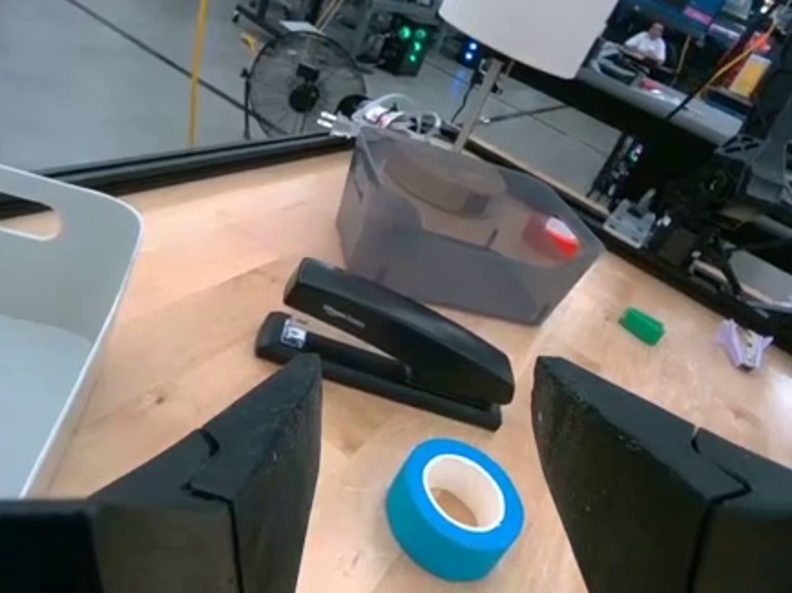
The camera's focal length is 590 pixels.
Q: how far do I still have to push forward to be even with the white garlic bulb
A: Not in view.
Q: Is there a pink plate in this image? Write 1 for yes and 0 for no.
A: 0
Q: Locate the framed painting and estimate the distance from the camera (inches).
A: Not found.
